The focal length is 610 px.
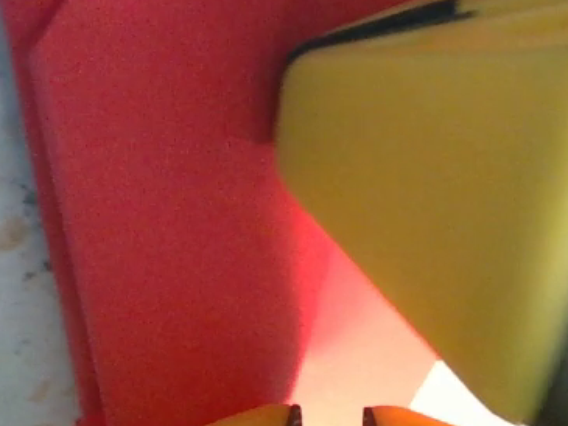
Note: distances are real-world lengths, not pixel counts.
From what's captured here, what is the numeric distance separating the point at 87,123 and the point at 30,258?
0.055 ft

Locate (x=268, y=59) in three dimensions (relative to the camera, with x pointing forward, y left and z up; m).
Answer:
(0.074, 0.002, 0.019)

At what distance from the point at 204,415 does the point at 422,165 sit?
0.057 m

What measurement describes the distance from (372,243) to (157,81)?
0.029 m

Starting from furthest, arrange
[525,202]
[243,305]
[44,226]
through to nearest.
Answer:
[243,305]
[44,226]
[525,202]

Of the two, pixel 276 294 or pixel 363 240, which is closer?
pixel 363 240

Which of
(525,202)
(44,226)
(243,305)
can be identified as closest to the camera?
(525,202)

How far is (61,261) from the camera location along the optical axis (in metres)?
0.070

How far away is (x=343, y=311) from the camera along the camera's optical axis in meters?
0.103

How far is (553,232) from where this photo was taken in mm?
45

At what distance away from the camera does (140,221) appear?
0.073 meters

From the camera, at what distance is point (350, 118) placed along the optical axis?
0.202ft

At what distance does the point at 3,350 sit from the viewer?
7.1 cm

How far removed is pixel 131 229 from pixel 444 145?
1.52 inches

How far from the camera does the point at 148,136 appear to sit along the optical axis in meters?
0.068

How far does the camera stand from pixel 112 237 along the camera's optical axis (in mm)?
71

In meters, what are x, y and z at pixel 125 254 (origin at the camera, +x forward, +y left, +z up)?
(0.073, 0.019, -0.005)

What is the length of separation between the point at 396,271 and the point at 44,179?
38 mm

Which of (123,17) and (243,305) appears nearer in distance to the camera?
(123,17)

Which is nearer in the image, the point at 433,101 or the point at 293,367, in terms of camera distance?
the point at 433,101

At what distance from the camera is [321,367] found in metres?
0.106

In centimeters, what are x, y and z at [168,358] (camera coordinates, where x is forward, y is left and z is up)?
(8.3, 1.6, -2.0)
